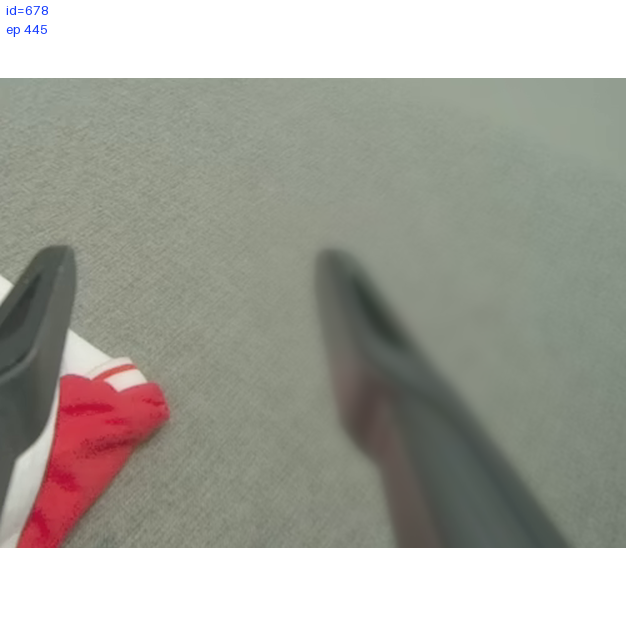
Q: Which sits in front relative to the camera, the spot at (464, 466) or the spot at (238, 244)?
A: spot at (464, 466)
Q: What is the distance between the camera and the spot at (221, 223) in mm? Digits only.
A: 294
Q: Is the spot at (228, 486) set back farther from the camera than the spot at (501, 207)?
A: no
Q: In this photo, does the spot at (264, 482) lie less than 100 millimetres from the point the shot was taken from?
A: no
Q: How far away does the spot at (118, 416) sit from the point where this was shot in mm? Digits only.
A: 189
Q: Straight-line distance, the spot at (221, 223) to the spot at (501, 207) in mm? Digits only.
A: 166
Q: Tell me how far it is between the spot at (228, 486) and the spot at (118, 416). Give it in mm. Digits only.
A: 42
